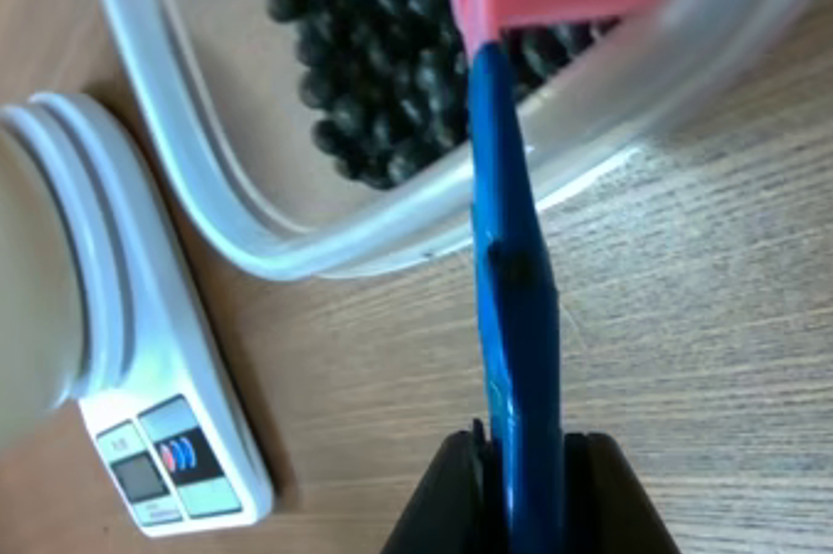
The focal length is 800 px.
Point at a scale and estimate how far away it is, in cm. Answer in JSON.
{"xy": [156, 395], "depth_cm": 34.7}
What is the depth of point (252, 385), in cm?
33.3
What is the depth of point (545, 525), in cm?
7.2
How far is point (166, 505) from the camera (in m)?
0.386
